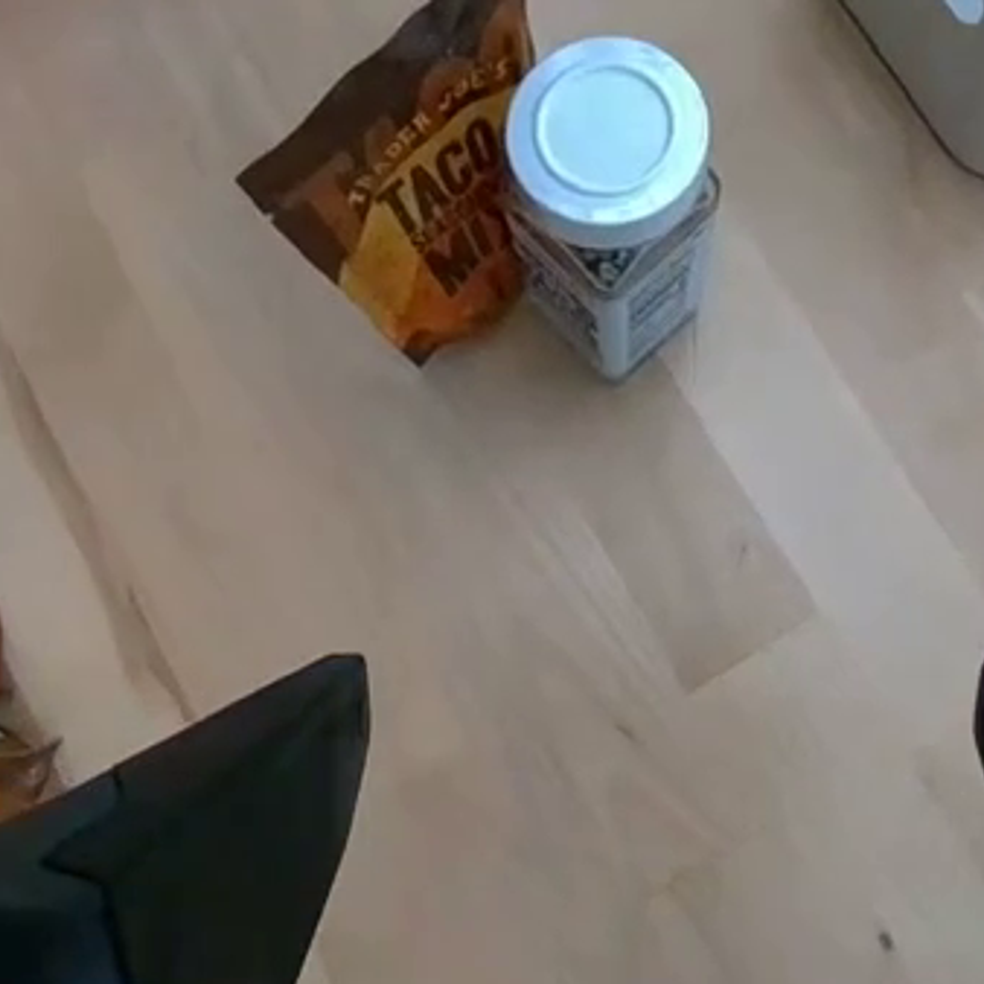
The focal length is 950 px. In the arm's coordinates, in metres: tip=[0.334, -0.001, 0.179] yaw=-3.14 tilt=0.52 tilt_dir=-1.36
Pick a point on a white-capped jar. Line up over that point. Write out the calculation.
White-capped jar: pixel (615, 199)
Spot straight below the gripper: (689, 678)
Gap right in the image ~ -0.014 m
Gap up in the image ~ 0.102 m
Image right, in the arm's axes = (cos(yaw), sin(yaw)) = (cos(-3.14), sin(-3.14)) = (-1.000, -0.002)
Image up, in the arm's axes = (-sin(yaw), cos(yaw)) = (0.002, -1.000)
Move = gap right * image right + gap up * image up = -0.014 * (-1.000, -0.002) + 0.102 * (0.002, -1.000) = (0.014, -0.102) m
Goal = tip + move = (0.334, -0.001) + (0.014, -0.102) = (0.348, -0.103) m
Distance to move = sqrt(0.014**2 + (-0.102)**2) = 0.103 m
Lined up before moving (within 0.02 m)? 0.103 >= 0.02, so no
